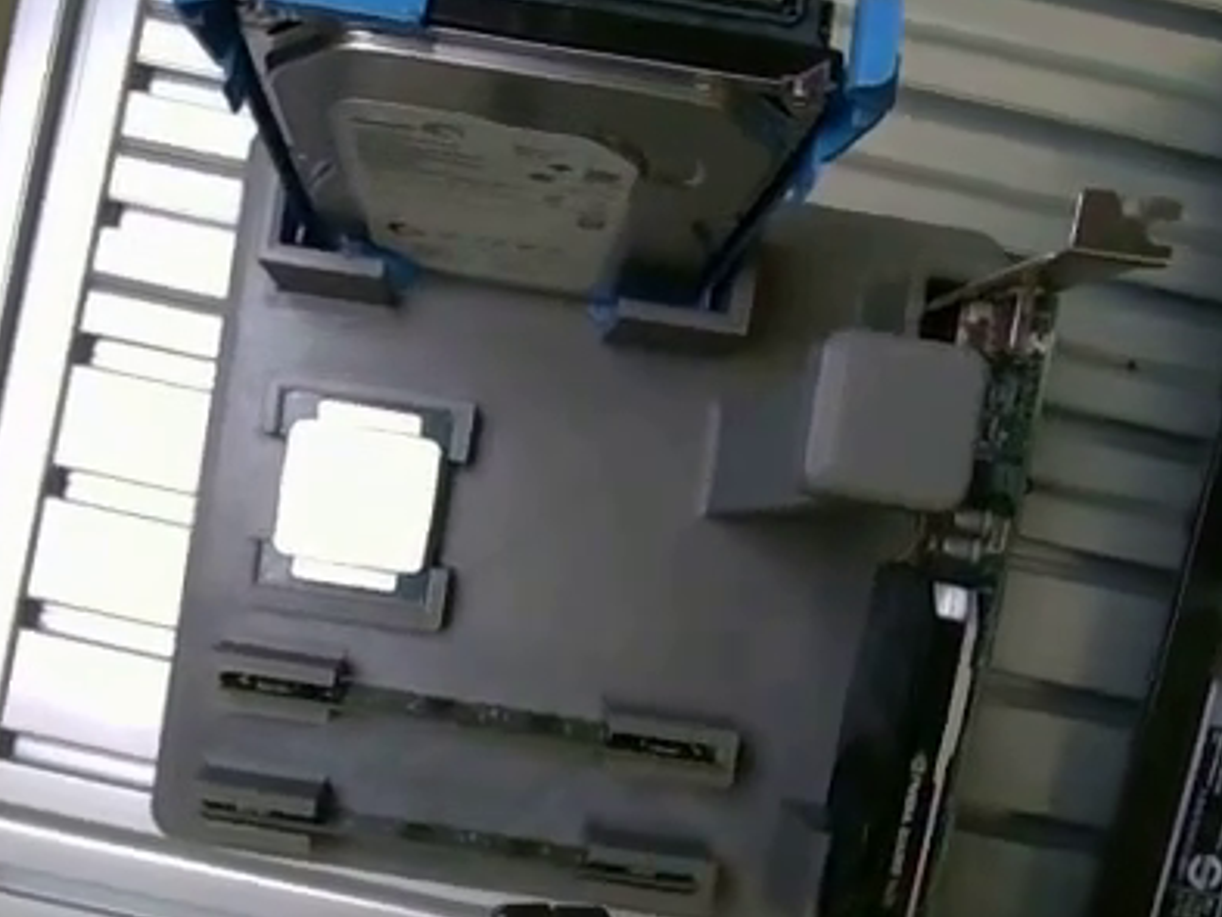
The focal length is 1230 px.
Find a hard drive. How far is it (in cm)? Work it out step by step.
Pixel: (514, 116)
Edges: (211, 53), (821, 161)
Size in pixels = sqrt((821 - 211)**2 + (161 - 53)**2) = 619 px
True size ~ 11.1 cm
Depth = focal length * true size / size in pixels = 1230 * 11.1 / 619 = 22.1 cm
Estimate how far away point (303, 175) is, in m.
0.28
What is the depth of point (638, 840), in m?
0.35
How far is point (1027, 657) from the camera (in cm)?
35.8
